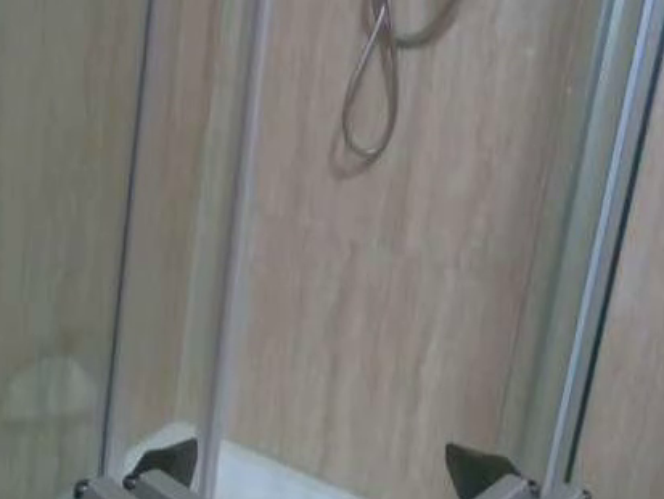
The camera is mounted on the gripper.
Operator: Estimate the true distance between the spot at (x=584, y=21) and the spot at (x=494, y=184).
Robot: It's about 30.2 cm.
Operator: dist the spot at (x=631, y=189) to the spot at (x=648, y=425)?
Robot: Estimated: 53.4 cm.
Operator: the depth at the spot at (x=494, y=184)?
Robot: About 116.5 cm.
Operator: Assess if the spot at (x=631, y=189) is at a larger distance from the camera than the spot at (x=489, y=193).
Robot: No
